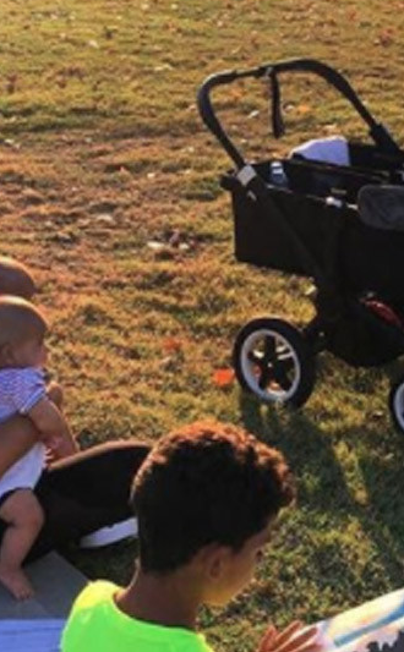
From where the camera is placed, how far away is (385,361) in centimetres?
449

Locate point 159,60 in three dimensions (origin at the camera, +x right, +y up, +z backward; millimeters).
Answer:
(-355, 2233, -10508)

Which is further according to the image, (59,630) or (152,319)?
(152,319)

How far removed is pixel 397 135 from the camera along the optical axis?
312 inches

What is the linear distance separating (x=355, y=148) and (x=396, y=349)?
90 cm

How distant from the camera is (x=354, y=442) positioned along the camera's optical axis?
436 cm

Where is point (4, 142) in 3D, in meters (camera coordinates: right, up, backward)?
(-1.29, 1.20, -8.18)

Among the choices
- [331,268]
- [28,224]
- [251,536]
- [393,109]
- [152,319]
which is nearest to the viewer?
[251,536]

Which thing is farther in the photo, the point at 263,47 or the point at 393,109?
the point at 263,47

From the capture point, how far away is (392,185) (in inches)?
169

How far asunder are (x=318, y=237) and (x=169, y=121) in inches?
170

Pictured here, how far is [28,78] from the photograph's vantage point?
10.0 meters

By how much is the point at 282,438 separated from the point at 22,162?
152 inches

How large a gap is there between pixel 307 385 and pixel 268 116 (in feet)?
14.0

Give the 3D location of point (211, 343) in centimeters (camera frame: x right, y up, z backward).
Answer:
(4, -7, -520)

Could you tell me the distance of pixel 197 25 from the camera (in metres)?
12.0

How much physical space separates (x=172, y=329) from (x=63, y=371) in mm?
579

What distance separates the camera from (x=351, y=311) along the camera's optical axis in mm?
4351

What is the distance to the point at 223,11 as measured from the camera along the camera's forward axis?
12636mm

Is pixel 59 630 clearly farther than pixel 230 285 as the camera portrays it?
No

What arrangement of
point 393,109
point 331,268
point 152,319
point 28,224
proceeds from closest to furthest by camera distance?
point 331,268
point 152,319
point 28,224
point 393,109

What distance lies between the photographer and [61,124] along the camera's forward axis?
857cm

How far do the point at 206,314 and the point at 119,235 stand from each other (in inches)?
45.8
